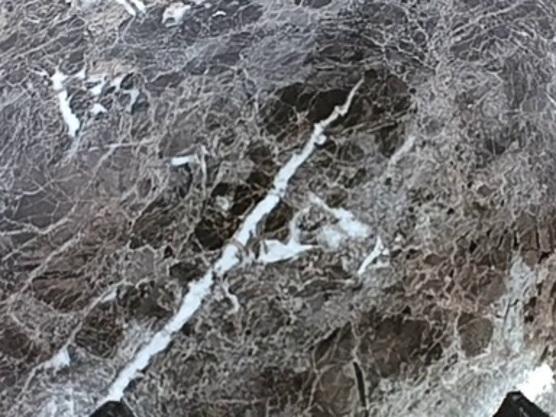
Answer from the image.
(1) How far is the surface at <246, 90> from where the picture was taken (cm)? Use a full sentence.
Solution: The camera sees the surface at <246, 90> at a depth of 21.5 cm.
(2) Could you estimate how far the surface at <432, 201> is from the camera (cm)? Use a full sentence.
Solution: The distance between the lens and the surface at <432, 201> is 19.8 cm.
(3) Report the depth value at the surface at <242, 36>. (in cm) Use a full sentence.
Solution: The surface at <242, 36> appears at a camera distance of 22.6 cm.
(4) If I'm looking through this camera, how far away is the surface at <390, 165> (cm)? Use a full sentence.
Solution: Seen from the camera, the surface at <390, 165> lies at a depth of 20.4 cm.
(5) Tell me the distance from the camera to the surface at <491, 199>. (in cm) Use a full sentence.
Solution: The depth of the surface at <491, 199> is 19.9 cm.
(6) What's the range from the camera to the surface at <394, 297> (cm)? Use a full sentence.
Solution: In camera coordinates, the surface at <394, 297> has a depth of 18.5 cm.
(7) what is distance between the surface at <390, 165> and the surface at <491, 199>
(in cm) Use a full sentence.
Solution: The distance from the surface at <390, 165> to the surface at <491, 199> is 4.7 cm.
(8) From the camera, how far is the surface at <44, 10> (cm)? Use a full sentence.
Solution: The surface at <44, 10> has a depth from the camera of 23.2 cm.
